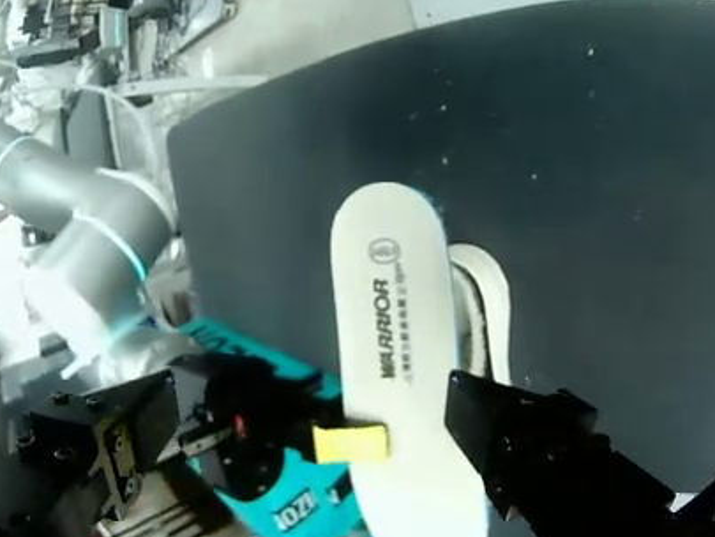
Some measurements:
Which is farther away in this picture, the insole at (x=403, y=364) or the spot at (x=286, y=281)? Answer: It would be the spot at (x=286, y=281).
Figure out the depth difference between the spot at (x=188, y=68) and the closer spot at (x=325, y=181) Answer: I'd say 1.401 m.
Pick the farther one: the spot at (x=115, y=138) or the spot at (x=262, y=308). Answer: The spot at (x=115, y=138), by depth.
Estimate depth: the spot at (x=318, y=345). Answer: About 0.475 m.
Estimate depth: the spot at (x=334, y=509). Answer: About 0.461 m.
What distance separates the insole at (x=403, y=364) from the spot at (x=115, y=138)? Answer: It's about 1.201 m.
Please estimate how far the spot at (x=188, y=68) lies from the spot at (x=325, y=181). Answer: Close to 1.995 m.
